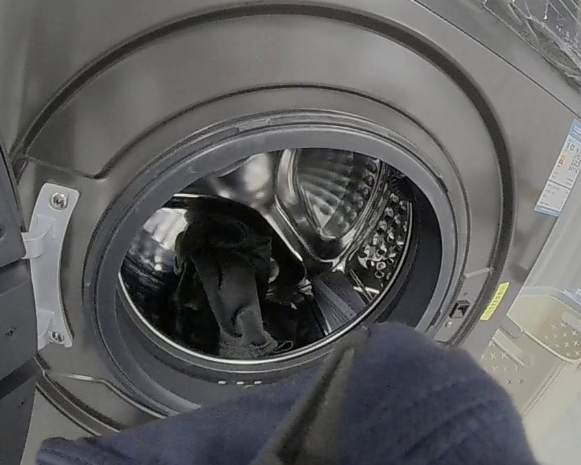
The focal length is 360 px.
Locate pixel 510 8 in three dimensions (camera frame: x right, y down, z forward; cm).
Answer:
(16.2, -16.6, 19.7)

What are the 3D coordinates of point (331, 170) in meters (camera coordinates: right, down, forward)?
(0.066, -0.101, 0.576)

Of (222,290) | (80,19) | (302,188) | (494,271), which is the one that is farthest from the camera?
(302,188)

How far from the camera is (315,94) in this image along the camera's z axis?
219 mm

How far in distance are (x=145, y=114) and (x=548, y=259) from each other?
5.912 ft

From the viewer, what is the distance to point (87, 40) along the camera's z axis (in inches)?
6.57

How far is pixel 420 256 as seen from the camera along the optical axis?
369 millimetres

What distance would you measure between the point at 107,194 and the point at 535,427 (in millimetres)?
954

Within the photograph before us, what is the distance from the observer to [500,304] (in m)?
0.397

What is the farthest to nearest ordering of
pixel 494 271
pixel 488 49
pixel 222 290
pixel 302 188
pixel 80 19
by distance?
pixel 302 188 → pixel 222 290 → pixel 494 271 → pixel 488 49 → pixel 80 19

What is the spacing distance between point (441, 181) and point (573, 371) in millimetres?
618

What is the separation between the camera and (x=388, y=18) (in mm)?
192

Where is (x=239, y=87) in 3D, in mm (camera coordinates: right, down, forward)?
(-34, -86, 206)

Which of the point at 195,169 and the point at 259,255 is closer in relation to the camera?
the point at 195,169

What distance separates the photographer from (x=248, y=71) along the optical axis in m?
0.201

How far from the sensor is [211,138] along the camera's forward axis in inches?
8.37

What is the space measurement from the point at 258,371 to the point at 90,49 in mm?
364

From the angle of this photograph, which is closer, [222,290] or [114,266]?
[114,266]

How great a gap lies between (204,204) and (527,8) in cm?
47.1

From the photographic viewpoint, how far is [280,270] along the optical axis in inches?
25.82

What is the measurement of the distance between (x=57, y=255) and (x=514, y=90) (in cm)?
36.9

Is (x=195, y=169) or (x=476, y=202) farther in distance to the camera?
(x=476, y=202)

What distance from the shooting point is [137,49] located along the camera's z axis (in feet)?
0.583
